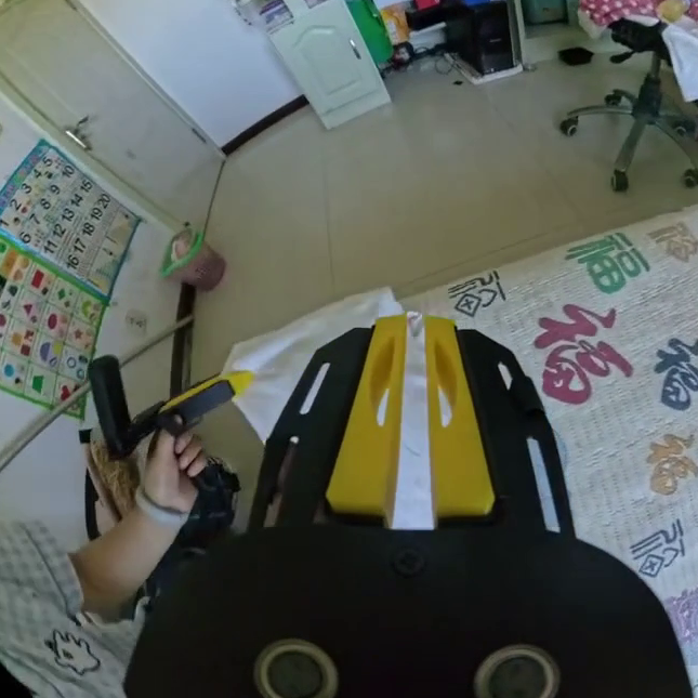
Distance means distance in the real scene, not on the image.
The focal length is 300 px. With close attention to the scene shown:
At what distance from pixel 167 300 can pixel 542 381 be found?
68.13 inches

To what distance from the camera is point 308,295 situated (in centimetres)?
123.8

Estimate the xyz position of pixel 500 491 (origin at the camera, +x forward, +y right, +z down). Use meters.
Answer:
(0.057, 0.032, 0.032)

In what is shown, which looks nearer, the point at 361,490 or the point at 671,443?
the point at 361,490

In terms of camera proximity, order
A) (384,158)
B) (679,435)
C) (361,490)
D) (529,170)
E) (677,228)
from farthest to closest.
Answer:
1. (384,158)
2. (529,170)
3. (677,228)
4. (679,435)
5. (361,490)

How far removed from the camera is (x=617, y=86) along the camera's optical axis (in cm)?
72.0

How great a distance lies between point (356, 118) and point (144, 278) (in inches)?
58.80

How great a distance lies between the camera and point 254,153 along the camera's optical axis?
79.27 inches

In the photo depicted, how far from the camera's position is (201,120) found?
1872 mm

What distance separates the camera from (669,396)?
0.22 meters

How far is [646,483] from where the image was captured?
216 millimetres

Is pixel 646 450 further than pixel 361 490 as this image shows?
Yes

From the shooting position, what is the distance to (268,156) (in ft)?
6.13

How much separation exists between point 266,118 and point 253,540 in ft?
9.10

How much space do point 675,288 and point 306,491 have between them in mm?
484

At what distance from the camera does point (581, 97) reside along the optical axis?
32.14 inches

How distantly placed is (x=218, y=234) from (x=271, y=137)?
0.91 m

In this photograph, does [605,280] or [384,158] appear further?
[384,158]

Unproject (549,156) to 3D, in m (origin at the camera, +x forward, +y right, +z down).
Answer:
(0.848, 0.743, -0.752)

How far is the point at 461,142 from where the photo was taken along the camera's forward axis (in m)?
1.08

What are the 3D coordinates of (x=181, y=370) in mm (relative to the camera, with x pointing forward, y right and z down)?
(1456, -858, 116)

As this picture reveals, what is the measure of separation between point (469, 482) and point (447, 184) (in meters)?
1.25

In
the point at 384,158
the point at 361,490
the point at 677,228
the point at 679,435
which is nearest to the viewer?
the point at 361,490
